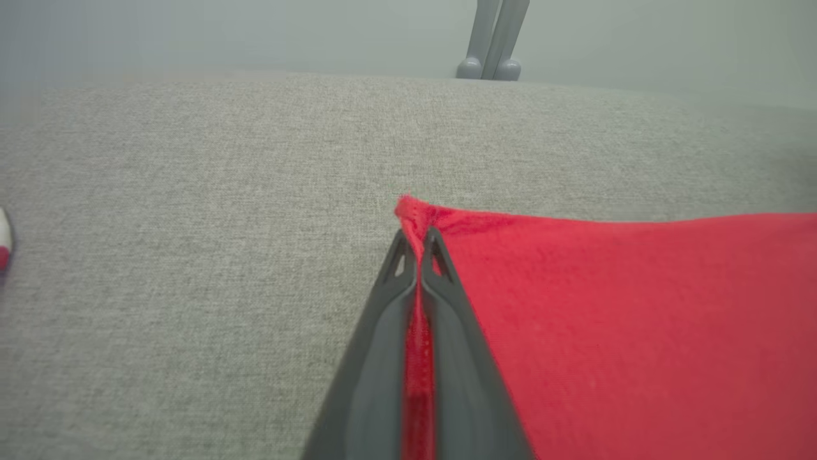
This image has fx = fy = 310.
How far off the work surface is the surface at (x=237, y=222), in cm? It's 0.0 cm up.
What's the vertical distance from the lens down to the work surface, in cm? The camera is at 11.7 cm.
